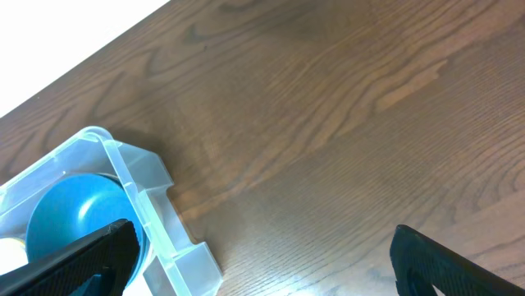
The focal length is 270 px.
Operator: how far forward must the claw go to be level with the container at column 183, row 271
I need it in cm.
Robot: 14.6 cm
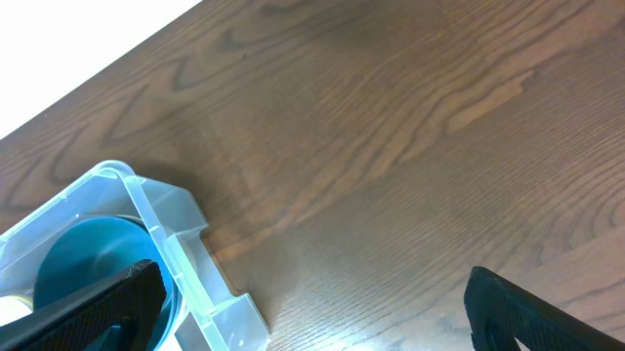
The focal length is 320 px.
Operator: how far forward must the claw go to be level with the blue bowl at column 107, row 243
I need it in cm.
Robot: 24.5 cm
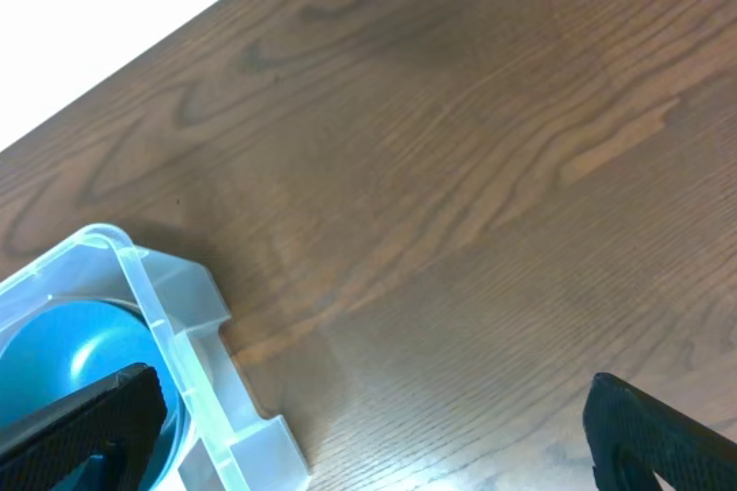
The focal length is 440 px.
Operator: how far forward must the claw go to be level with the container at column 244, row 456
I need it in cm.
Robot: 14.7 cm
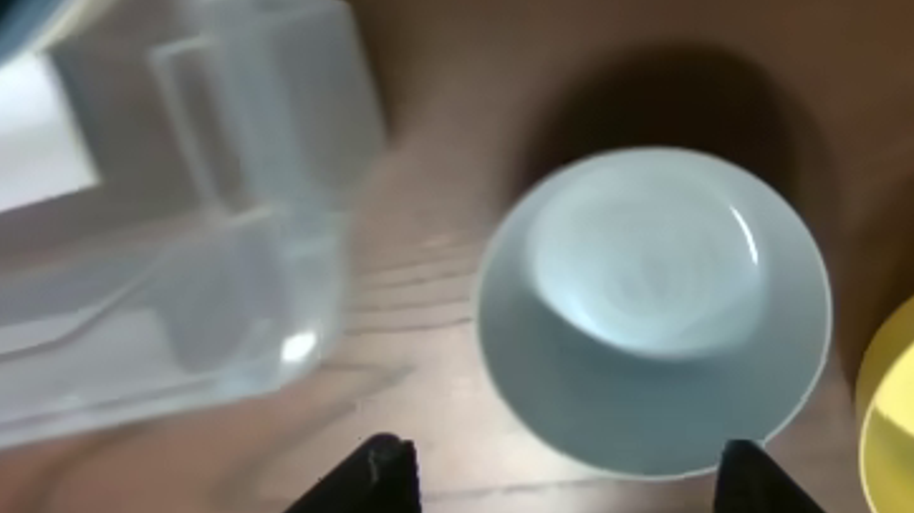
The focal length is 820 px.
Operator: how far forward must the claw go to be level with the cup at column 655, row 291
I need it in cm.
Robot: 20.5 cm
